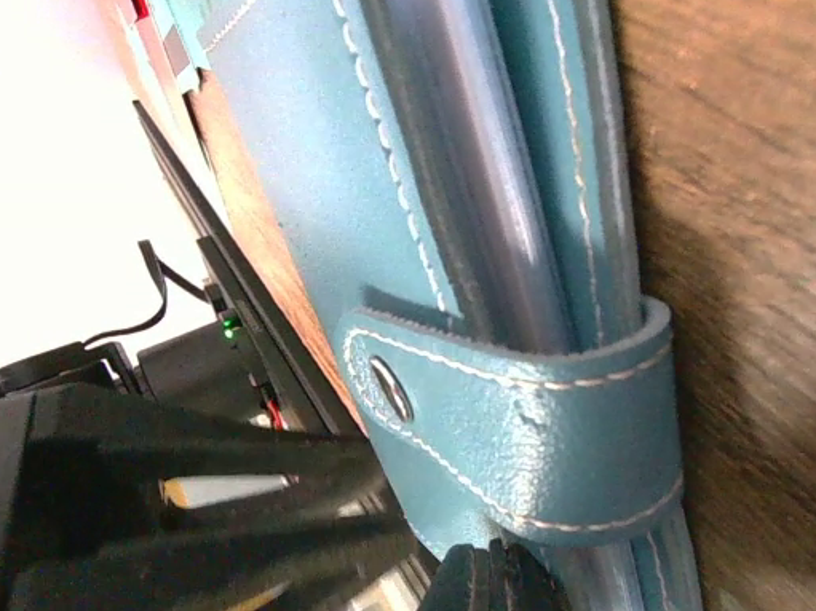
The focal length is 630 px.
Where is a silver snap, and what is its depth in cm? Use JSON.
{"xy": [390, 383], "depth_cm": 8.9}
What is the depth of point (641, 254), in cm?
6.4
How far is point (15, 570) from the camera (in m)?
0.11
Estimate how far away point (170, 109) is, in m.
0.31
